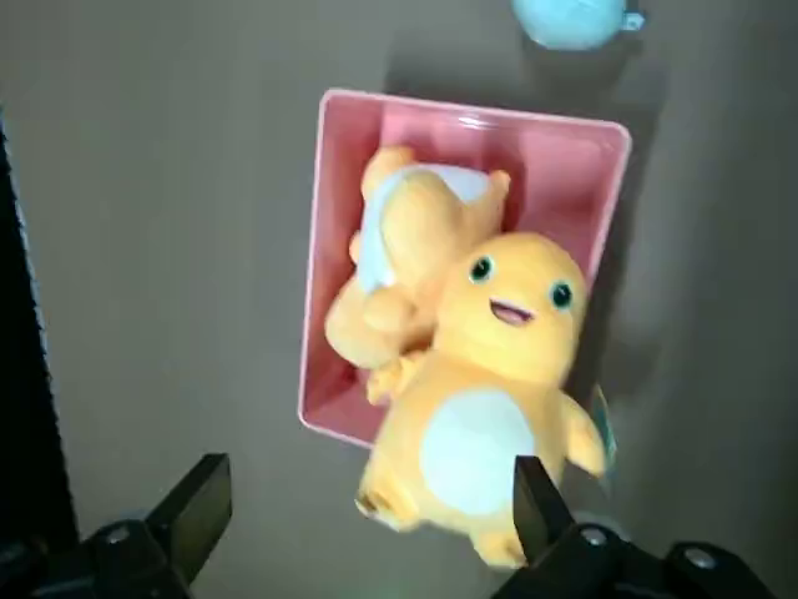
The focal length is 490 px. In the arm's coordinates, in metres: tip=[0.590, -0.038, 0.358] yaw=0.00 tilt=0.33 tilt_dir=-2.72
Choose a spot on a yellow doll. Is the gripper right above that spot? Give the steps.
Yellow doll: at (478, 402)
Spot straight below the gripper: (480, 306)
Offset right in the image ≈ 0.005 m
Offset up in the image ≈ -0.063 m
Image right, in the arm's axes = (cos(yaw), sin(yaw)) = (cos(0.00), sin(0.00)) = (1.000, 0.000)
Image up, in the arm's axes = (-sin(yaw), cos(yaw)) = (0.000, 1.000)
Move = offset right × image right + offset up × image up = 0.005 × (1.000, 0.000) + (-0.063) × (0.000, 1.000) = (0.005, -0.063) m
New position = tip + move = (0.590, -0.038) + (0.005, -0.063) = (0.595, -0.101) m
Distance to move = √(0.005² + (-0.063)²) = 0.063 m
Lined up (within 0.02 m)? 0.063 ≥ 0.02, so no
